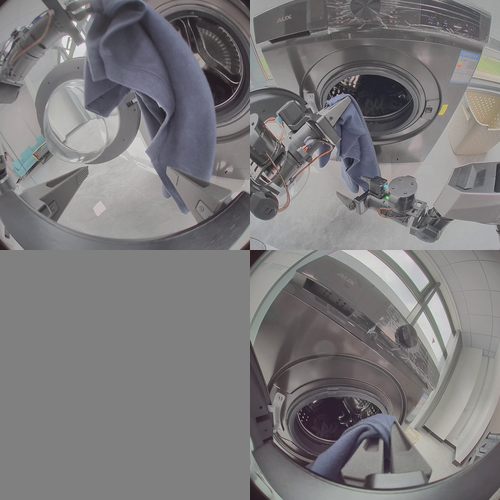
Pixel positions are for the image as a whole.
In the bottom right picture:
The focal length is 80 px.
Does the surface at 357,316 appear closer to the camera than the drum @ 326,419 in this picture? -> Yes
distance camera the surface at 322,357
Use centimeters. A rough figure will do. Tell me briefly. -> Measured from the camera, the surface at 322,357 is 14cm away.
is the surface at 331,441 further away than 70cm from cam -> No
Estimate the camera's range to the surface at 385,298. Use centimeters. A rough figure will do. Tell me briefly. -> Along the camera's viewing axis, the surface at 385,298 is 15cm out.
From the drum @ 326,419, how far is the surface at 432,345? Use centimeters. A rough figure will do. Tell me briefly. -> The drum @ 326,419 and the surface at 432,345 sit about 198cm from each other.
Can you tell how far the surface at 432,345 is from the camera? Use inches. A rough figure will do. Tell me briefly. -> The camera is separated from the surface at 432,345 by 57in.
